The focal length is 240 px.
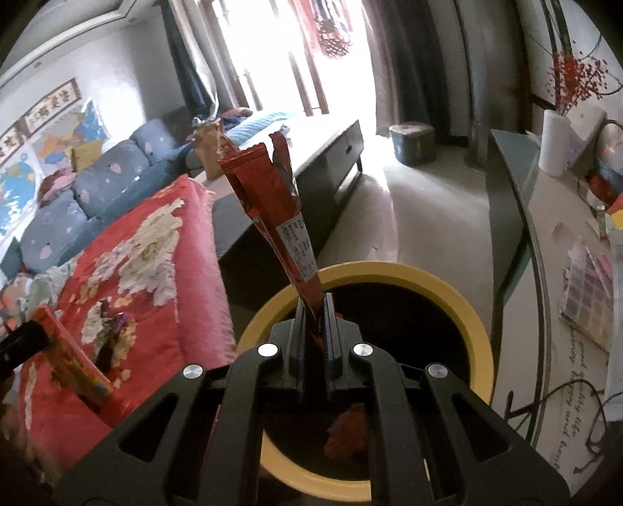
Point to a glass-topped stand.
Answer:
[553, 250]

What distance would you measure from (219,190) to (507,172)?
39.89 inches

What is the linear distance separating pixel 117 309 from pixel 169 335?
0.157 metres

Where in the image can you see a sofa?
(97, 187)

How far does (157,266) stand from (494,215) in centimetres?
103.6

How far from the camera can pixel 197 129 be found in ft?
2.978

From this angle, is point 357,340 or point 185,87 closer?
point 357,340

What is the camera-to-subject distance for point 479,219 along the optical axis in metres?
0.954

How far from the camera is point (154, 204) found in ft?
1.821

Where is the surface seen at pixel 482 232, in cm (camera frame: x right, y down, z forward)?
(77.8, -6.6, 89.3)

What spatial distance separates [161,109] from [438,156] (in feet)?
11.024

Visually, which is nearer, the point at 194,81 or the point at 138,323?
the point at 138,323

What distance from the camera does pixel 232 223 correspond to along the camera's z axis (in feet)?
2.137

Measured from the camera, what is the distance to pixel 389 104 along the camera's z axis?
1.508 meters

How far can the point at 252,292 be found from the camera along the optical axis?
67.4cm

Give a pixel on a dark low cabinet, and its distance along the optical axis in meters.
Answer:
[326,163], 0.989 meters

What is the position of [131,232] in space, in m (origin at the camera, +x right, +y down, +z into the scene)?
(-0.450, -0.037, 0.475)

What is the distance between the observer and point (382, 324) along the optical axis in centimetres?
31.7

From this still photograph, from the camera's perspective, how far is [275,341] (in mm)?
85

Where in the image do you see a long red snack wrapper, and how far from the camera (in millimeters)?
[271, 209], 92 millimeters

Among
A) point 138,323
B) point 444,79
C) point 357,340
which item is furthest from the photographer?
point 444,79

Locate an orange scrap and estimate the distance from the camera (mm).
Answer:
[344,432], 288 mm
